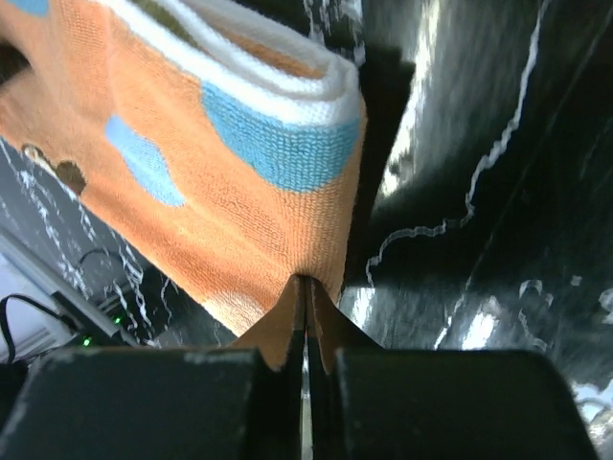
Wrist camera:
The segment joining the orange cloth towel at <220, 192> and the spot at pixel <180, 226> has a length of 49 mm.
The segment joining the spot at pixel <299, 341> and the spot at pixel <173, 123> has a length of 86 mm.
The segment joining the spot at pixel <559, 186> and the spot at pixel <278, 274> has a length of 91 mm.
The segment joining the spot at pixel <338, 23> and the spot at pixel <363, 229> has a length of 61 mm.
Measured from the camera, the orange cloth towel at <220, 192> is 132 mm away.
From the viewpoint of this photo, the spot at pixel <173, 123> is 126 mm away.
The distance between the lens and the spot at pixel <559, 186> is 83 mm.
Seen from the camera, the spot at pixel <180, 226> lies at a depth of 170 mm.
